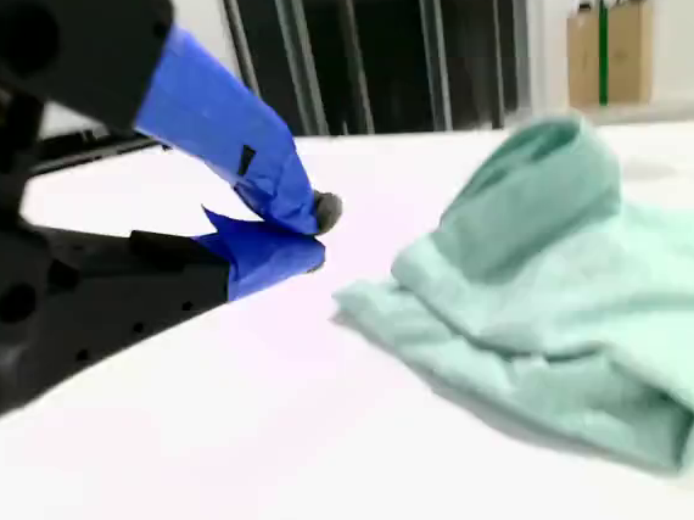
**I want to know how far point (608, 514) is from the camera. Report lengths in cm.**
approximately 12.7 centimetres

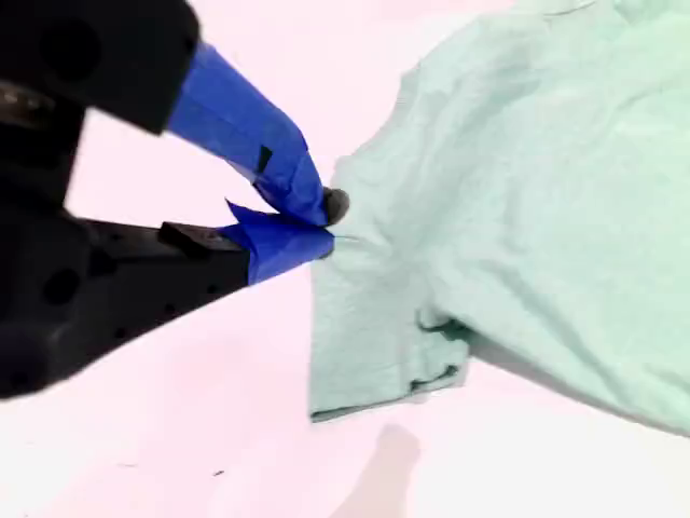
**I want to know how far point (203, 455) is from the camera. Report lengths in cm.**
approximately 19.4 centimetres

